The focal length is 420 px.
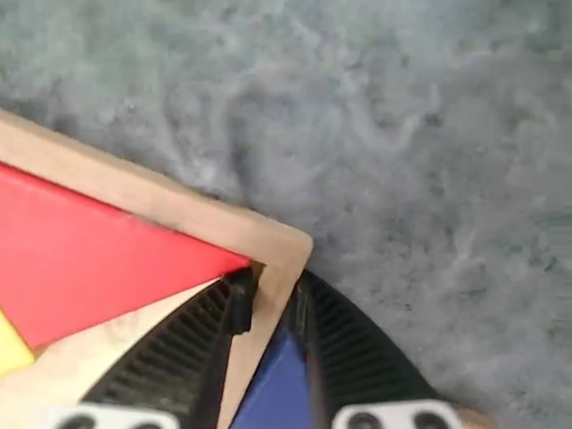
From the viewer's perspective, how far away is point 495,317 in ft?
0.42

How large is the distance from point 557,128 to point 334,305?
0.07 m

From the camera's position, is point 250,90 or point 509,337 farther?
point 509,337

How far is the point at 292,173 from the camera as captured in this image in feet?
0.37

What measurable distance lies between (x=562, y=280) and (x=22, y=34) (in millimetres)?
160

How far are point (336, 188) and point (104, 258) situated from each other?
68mm

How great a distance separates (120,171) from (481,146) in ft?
0.31

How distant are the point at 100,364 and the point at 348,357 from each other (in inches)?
3.40

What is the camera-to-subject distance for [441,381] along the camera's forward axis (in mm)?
137

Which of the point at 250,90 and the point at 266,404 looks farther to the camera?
the point at 266,404

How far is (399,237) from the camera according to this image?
0.391ft

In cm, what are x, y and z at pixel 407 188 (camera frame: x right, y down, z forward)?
(3.3, -0.7, 11.4)

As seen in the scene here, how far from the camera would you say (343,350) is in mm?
93

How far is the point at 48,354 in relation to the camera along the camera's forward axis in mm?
132

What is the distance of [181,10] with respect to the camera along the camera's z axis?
9.8cm

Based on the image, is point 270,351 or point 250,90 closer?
point 250,90

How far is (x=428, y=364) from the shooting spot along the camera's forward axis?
134mm

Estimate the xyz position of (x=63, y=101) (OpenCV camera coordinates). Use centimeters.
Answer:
(-5.7, -2.9, 10.5)

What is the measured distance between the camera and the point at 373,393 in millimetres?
82

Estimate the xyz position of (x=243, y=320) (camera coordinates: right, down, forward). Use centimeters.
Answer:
(-1.1, 2.8, 11.0)

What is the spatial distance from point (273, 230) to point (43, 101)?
0.07 metres
